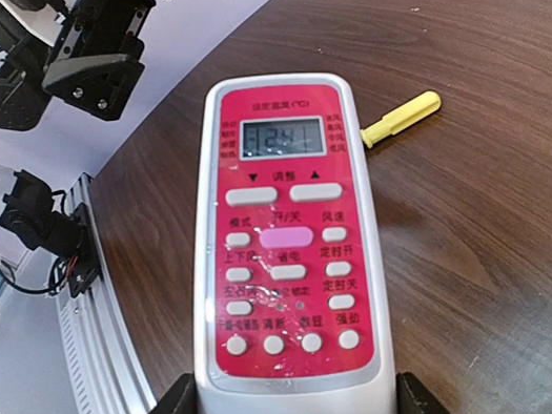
### Estimate the distance between the camera and the raised remote control located at 287,239. Reply in plain English.
The distance between the lens and the raised remote control located at 287,239 is 3.8 inches.

### Estimate the real-world distance between the spot at 2,95 and the raised remote control located at 287,239. Reply in plain English.
In the real scene, the spot at 2,95 and the raised remote control located at 287,239 are separated by 13.6 inches, point to point.

### Who is nearer to the camera, the spot at 103,395 or the spot at 491,158? Reply in plain English.
Of the two, the spot at 103,395 and the spot at 491,158, the one nearest the camera is the spot at 491,158.

